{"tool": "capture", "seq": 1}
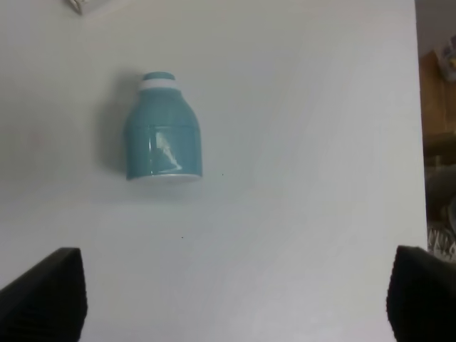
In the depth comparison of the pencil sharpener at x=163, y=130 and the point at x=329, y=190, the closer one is the pencil sharpener at x=163, y=130.
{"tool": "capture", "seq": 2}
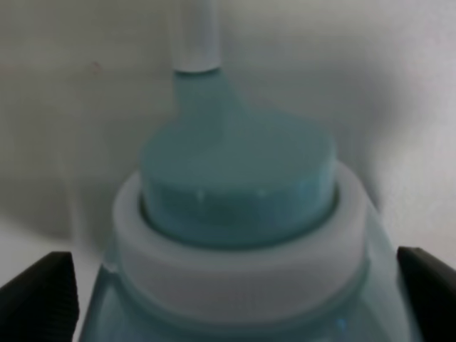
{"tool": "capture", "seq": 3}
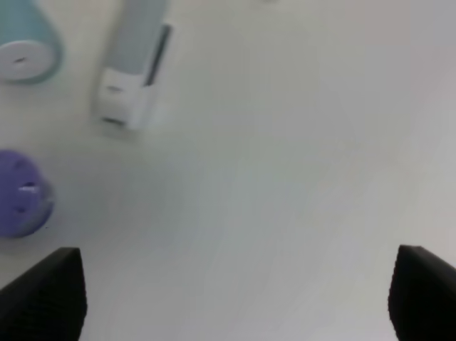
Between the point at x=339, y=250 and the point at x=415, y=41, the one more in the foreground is the point at x=339, y=250.
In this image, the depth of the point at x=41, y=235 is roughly 16 inches.
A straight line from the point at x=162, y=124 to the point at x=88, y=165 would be 3 inches long.
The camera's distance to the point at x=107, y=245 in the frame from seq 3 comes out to 16 inches.
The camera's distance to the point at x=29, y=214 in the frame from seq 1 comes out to 15 inches.
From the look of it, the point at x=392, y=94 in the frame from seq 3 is 18 inches from the camera.
